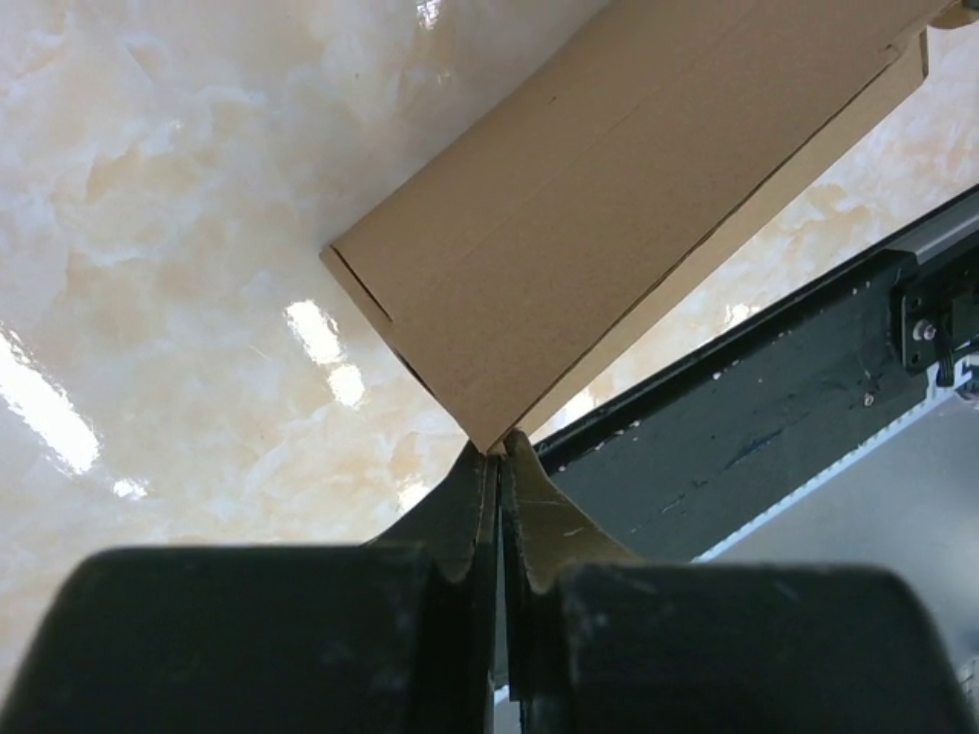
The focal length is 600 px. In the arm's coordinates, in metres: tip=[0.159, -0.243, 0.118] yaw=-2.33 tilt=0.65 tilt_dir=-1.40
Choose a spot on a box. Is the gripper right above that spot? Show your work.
Box: at (578, 210)
Spot straight below the gripper: (393, 329)
Gap right in the picture ≈ 0.025 m
Gap up in the picture ≈ 0.055 m
Picture right, in the arm's axes = (cos(yaw), sin(yaw)) = (cos(-2.33), sin(-2.33)) = (-0.688, -0.725)
Picture up, in the arm's axes = (-sin(yaw), cos(yaw)) = (0.725, -0.688)
Move = gap right × picture right + gap up × picture up = 0.025 × (-0.688, -0.725) + 0.055 × (0.725, -0.688) = (0.023, -0.056) m
New position = tip + move = (0.159, -0.243) + (0.023, -0.056) = (0.182, -0.299) m
Length of the move = √(0.023² + (-0.056)²) = 0.061 m
Lined up (within 0.02 m)? 0.061 ≥ 0.02, so no
